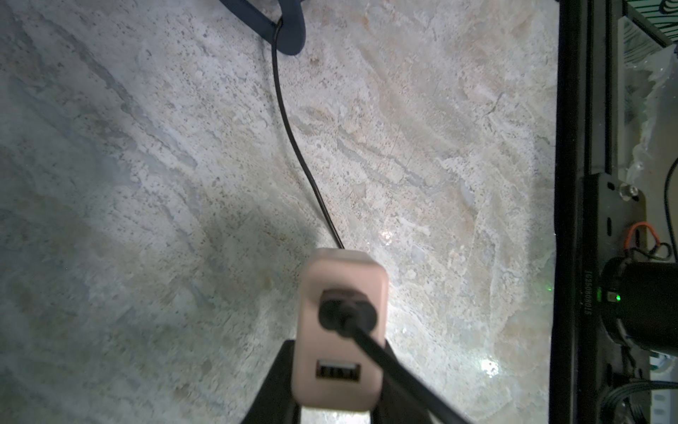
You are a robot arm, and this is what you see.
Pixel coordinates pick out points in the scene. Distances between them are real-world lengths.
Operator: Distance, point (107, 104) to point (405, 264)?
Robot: 7.2 in.
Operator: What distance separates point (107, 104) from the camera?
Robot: 4.6 in.
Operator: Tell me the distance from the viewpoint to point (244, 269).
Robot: 5.1 in.
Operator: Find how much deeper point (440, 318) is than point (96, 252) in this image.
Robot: 2.0 in.
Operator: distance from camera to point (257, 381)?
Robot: 4.9 in.
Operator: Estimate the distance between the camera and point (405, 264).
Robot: 6.2 in.
